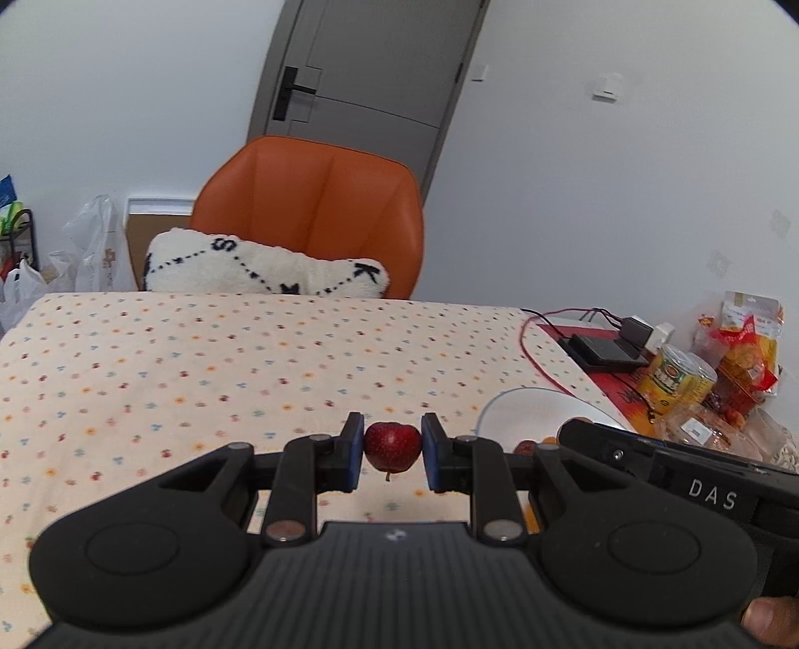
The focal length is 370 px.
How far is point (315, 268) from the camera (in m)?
0.669
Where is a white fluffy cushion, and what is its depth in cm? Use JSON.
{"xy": [265, 270], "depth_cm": 63.5}
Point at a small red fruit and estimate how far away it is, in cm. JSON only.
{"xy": [392, 446], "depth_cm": 13.2}
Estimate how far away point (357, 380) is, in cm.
34.1
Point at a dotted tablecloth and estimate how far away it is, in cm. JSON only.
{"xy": [200, 360], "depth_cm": 29.9}
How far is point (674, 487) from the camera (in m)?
0.098
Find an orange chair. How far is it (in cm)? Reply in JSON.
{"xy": [310, 210], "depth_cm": 72.4}
